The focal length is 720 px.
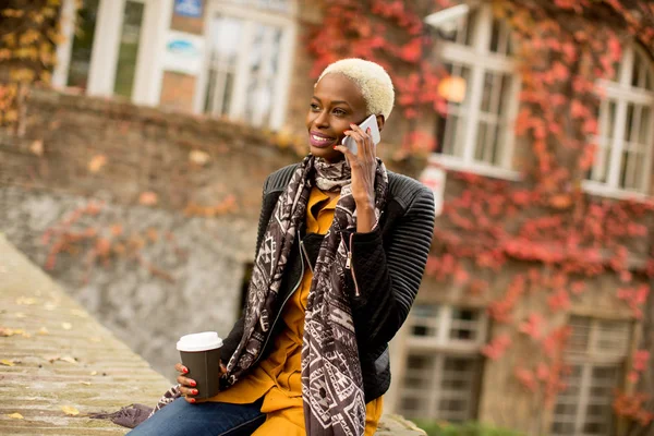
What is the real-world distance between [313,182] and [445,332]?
797 cm

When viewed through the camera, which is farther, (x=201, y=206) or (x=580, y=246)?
(x=580, y=246)

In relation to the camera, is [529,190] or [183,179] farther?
[529,190]

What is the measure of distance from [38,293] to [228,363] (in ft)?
11.0

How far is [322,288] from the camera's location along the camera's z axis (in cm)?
221

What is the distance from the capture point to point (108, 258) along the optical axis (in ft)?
26.8

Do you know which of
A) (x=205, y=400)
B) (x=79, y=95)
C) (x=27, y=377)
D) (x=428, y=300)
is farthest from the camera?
(x=428, y=300)

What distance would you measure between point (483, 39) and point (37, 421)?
9206mm

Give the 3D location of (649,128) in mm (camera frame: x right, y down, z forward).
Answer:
(5144, -1436, 11516)

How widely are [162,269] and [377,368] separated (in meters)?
6.46

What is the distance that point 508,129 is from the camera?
34.6 ft

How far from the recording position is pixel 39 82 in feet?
25.8

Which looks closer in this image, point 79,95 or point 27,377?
point 27,377

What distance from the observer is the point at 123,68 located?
29.2 ft

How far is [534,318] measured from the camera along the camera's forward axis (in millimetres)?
10188

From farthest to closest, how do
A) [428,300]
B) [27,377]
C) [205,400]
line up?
[428,300] → [27,377] → [205,400]

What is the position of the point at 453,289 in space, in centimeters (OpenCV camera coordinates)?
(173, 97, 984)

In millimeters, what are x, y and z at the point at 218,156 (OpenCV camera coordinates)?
(-1280, -727, 8508)

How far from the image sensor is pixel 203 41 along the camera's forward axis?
29.2ft

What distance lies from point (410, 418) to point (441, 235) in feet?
8.27

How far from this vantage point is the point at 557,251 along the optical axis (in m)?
10.2

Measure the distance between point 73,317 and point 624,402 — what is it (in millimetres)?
8782

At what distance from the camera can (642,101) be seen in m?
11.4
